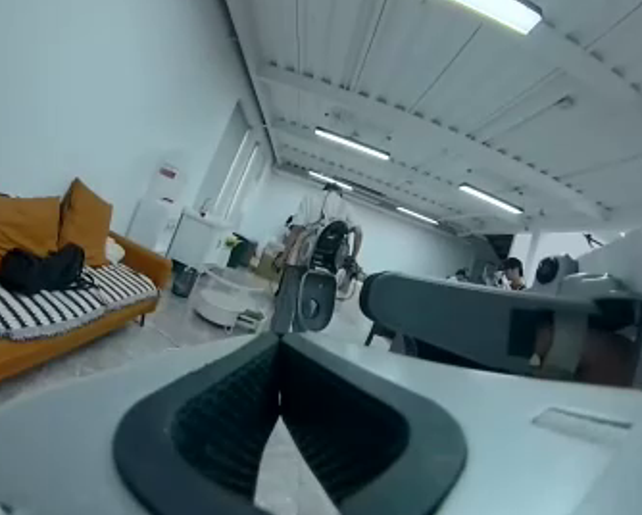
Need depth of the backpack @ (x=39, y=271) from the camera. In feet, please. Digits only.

2.8

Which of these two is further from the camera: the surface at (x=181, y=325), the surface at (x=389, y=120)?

surface at (x=389, y=120)

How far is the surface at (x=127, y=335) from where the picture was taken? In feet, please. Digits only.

5.4

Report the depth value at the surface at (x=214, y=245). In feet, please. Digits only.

10.9

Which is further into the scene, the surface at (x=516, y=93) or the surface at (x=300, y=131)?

surface at (x=300, y=131)

